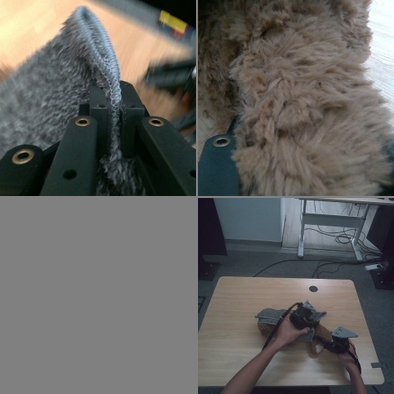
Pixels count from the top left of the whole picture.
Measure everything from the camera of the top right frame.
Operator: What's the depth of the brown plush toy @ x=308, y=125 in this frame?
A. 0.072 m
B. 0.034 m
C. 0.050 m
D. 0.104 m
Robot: A. 0.072 m
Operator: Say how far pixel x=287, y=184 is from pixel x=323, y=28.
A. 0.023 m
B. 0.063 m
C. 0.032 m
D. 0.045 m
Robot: B. 0.063 m
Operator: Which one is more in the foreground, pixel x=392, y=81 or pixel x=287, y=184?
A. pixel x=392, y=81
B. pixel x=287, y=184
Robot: B. pixel x=287, y=184
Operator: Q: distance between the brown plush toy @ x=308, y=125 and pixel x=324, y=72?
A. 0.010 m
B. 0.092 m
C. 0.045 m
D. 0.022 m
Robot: D. 0.022 m
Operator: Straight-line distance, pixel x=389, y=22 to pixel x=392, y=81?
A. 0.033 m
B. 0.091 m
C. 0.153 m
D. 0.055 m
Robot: C. 0.153 m
